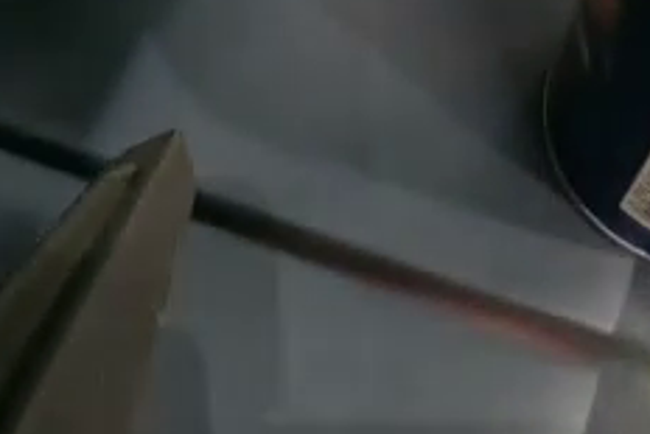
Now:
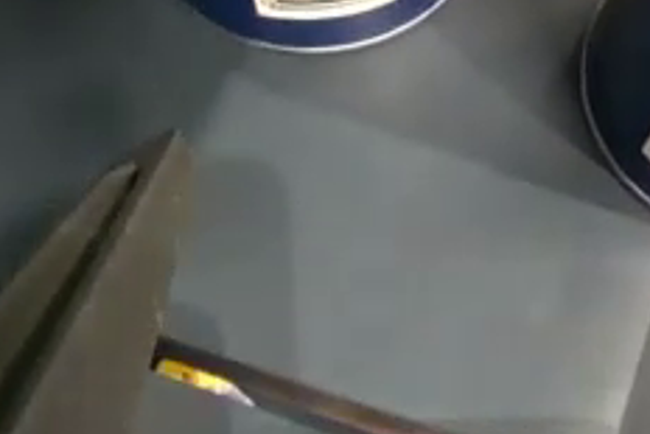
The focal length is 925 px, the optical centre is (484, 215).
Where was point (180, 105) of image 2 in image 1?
out of view
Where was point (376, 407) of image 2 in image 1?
[312, 228]
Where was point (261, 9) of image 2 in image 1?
out of view
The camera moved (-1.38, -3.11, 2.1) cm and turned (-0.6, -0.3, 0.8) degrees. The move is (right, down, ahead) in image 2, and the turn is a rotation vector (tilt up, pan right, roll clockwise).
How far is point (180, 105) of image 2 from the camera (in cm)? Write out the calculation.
Same point in image 1: out of view, so can't triangulate
Estimated depth ~ 17.1 cm
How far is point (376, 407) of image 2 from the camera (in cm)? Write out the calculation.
Same point in image 1: (312, 228)
Lens distortion: small
Corrected for the turn = (312, 228) rotated by (0.6, 0.3, -0.8) degrees = (317, 221)
Parallax in y = 221 - 407 = -186 px
Pixels from centre = 221 - 215 = 6 px
Depth = (focal length * move down - pixels from centre * move ahead) / parallax = (925 * (-3.11) - 6 * 2.1) / (-186) = (-2876.75 - 12.6) / (-186) = -2889.35 / (-186) = 15.5 cm
